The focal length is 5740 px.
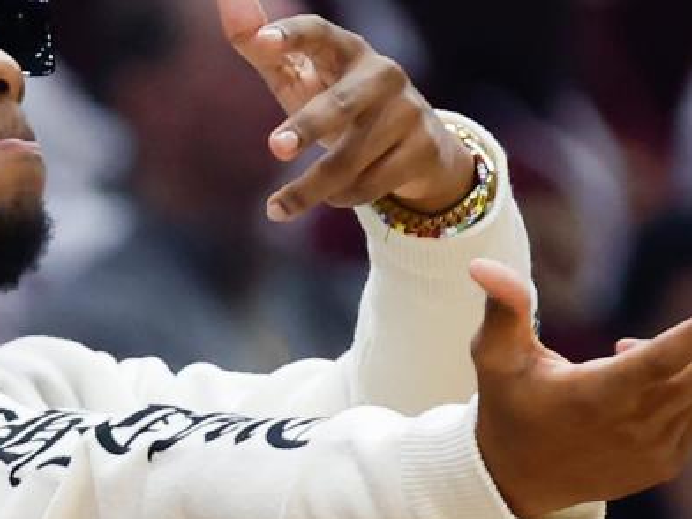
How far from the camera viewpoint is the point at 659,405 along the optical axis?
13.0 feet

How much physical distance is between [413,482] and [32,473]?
0.40 meters

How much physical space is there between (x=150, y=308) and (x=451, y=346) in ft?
15.9

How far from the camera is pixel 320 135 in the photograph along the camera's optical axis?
4657 millimetres

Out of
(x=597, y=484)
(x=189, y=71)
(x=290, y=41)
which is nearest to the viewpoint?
(x=597, y=484)

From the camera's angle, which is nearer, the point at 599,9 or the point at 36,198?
the point at 36,198

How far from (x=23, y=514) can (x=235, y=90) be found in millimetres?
6368

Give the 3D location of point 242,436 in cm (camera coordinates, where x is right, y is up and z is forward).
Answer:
(-8, -13, 428)

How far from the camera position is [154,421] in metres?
4.39

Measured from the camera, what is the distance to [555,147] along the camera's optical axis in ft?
38.3

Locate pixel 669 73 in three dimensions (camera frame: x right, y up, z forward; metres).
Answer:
(0.68, 0.39, 12.17)

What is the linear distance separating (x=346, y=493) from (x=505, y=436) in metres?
0.15

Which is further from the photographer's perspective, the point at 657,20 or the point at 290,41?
the point at 657,20

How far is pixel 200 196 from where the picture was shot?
35.1ft

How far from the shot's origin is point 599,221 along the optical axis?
1165 centimetres

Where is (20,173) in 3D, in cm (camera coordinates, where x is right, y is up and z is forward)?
(-30, 8, 526)

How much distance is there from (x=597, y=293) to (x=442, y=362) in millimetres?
6088

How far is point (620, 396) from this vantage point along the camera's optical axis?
13.0ft

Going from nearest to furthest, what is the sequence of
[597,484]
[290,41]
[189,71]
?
1. [597,484]
2. [290,41]
3. [189,71]

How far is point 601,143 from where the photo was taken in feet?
39.2

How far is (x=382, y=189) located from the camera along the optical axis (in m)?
4.94

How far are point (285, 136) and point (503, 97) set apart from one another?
7290 mm

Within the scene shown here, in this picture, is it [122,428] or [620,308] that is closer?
[122,428]
